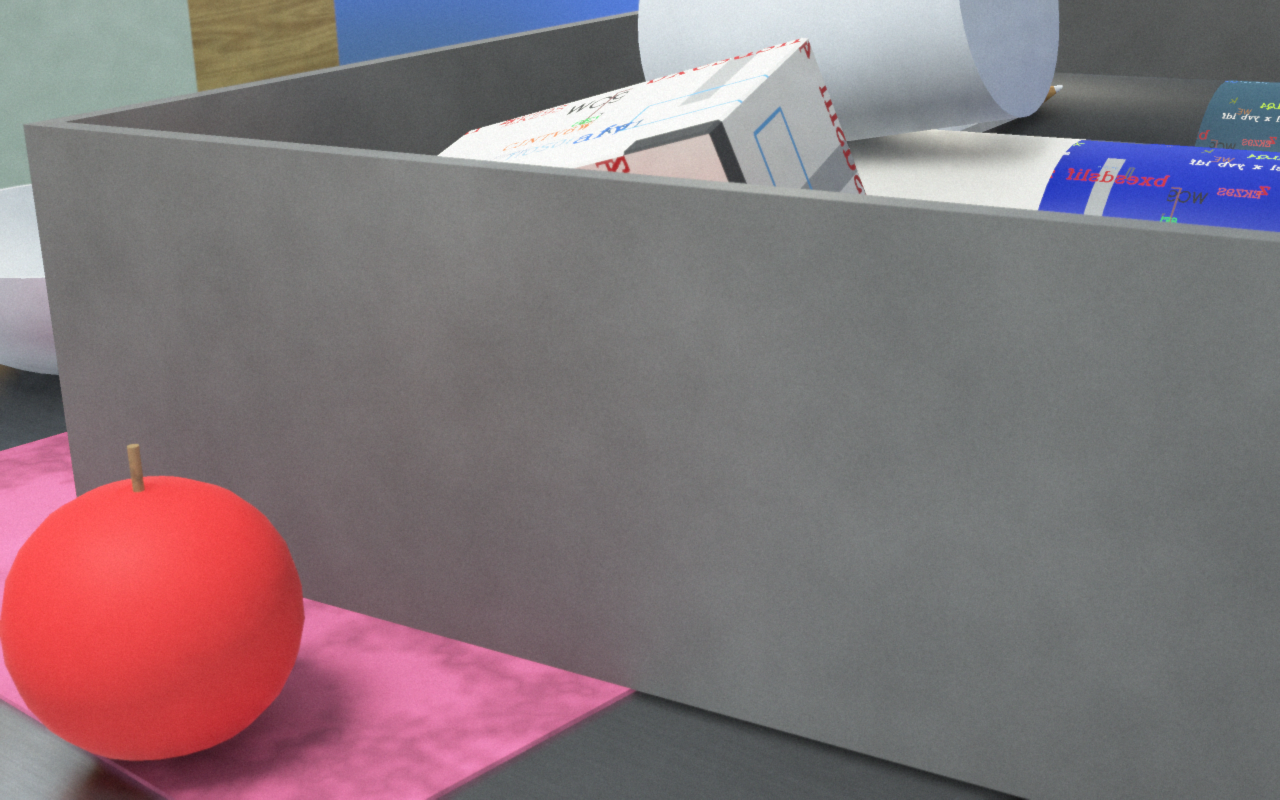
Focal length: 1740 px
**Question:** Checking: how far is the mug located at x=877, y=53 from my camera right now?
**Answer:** In this image, the depth of the mug located at x=877, y=53 is roughly 52.3 cm.

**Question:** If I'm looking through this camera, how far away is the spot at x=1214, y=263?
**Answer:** The depth of the spot at x=1214, y=263 is 30.2 cm.

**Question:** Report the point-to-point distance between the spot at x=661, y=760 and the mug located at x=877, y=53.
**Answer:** The distance from the spot at x=661, y=760 to the mug located at x=877, y=53 is 24.4 cm.

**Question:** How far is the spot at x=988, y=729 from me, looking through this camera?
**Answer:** The camera sees the spot at x=988, y=729 at a depth of 35.4 cm.

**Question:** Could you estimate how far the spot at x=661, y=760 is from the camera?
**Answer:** The photo places the spot at x=661, y=760 at a depth of 37.6 cm.

